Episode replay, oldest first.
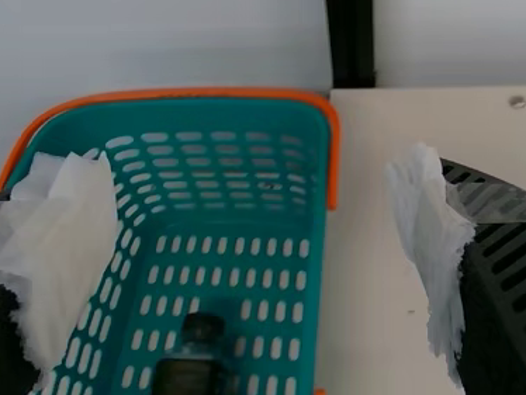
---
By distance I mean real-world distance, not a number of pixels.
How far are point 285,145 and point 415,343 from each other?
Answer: 0.208 m
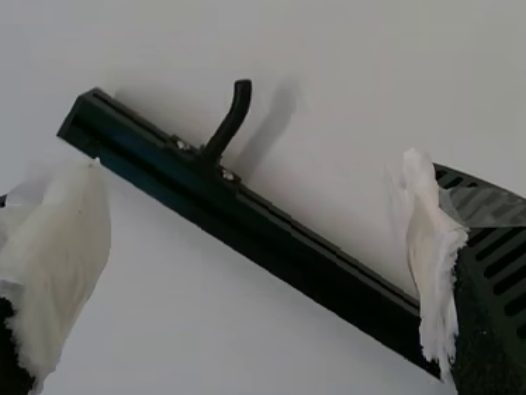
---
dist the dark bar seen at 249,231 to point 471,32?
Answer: 0.252 m
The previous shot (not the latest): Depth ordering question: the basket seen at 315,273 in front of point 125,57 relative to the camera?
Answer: yes
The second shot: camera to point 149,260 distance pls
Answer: 0.535 m
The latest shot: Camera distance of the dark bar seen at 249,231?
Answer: 0.471 m
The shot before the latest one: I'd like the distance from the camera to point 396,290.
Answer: 0.419 m
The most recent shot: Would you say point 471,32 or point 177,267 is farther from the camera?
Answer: point 177,267
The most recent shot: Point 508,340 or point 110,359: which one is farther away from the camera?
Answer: point 110,359
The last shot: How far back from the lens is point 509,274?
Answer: 0.088 m
